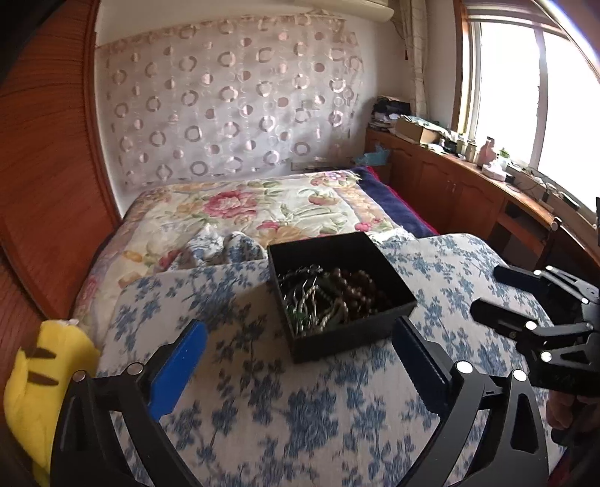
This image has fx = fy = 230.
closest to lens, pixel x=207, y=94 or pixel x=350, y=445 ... pixel x=350, y=445
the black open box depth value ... 27 cm
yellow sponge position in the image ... no yellow sponge in view
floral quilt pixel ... x=263, y=210
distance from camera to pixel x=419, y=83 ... 142 cm
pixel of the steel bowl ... not in the image
